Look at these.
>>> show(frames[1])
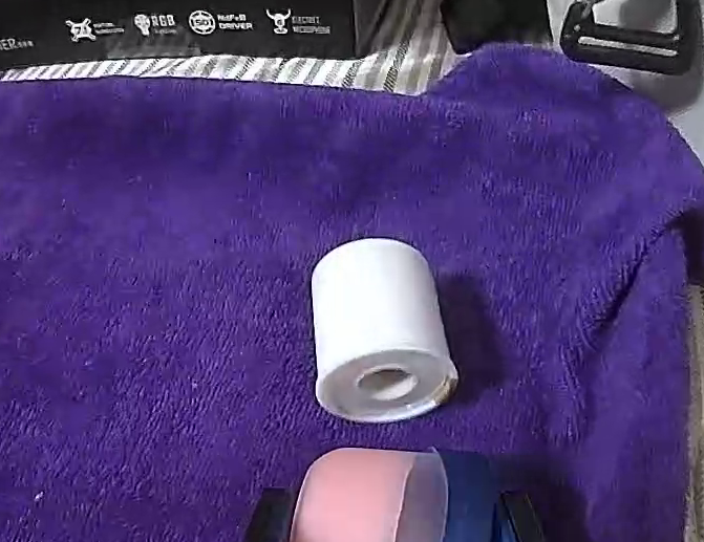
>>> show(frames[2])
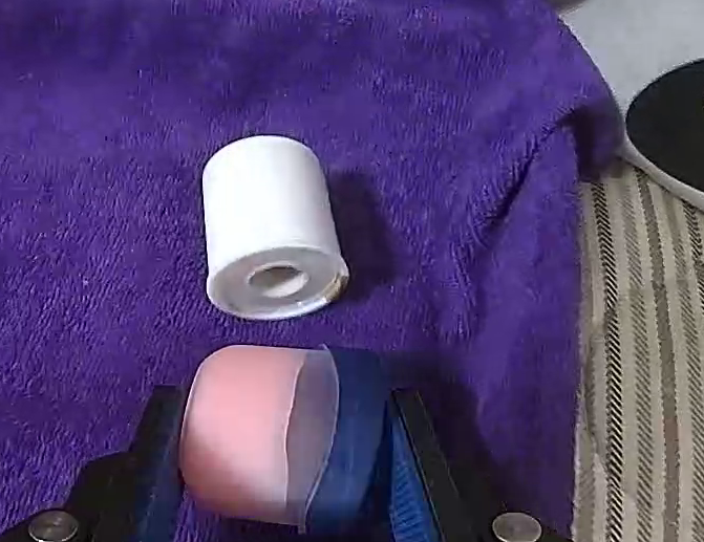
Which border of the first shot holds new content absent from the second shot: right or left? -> Left
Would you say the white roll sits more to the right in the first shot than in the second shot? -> Yes
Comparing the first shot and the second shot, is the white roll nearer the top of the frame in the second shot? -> Yes
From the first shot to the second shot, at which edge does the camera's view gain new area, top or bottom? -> Bottom
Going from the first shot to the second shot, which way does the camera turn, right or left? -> Right
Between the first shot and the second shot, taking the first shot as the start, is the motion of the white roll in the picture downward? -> No
